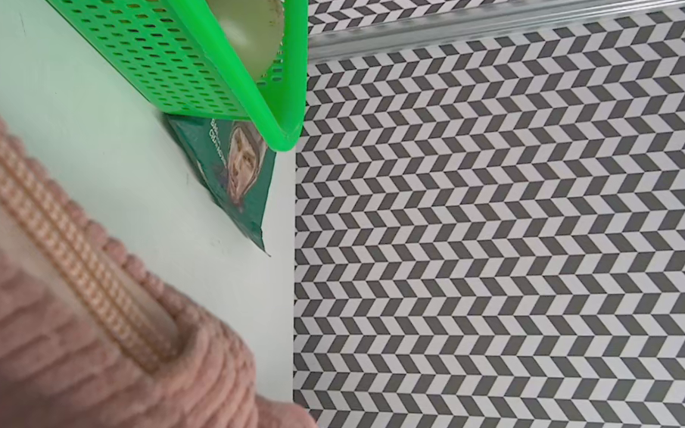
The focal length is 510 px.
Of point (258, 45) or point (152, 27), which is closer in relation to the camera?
point (152, 27)

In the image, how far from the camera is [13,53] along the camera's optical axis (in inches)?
9.17

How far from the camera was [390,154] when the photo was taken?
851 millimetres

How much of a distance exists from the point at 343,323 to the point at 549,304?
0.29m

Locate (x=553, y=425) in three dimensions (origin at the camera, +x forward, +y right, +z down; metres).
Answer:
(0.796, 0.280, 0.273)

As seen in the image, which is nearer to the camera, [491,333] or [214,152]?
[214,152]

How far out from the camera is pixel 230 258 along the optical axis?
0.53 meters

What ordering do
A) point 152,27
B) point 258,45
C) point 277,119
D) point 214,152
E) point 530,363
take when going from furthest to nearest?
point 530,363 > point 214,152 > point 277,119 > point 258,45 > point 152,27

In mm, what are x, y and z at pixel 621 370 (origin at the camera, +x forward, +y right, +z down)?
(789, 362, 194)

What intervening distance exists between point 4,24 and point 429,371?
0.74 meters

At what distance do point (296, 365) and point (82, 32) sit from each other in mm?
673

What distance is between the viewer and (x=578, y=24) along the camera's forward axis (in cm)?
83.3

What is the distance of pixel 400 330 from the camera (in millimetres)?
835

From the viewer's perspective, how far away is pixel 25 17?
24.3cm

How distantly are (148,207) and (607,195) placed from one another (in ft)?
2.21

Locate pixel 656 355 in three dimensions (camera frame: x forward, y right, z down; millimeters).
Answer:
(785, 402, 173)

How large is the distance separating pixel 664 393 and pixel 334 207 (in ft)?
1.61

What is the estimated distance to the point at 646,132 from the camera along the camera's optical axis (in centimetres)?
81.3

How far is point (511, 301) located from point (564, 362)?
0.10m

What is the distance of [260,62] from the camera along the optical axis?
32.8 cm

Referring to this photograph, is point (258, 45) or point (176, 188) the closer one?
point (258, 45)

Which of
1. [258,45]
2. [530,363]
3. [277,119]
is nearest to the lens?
[258,45]

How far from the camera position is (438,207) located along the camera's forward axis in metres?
0.84
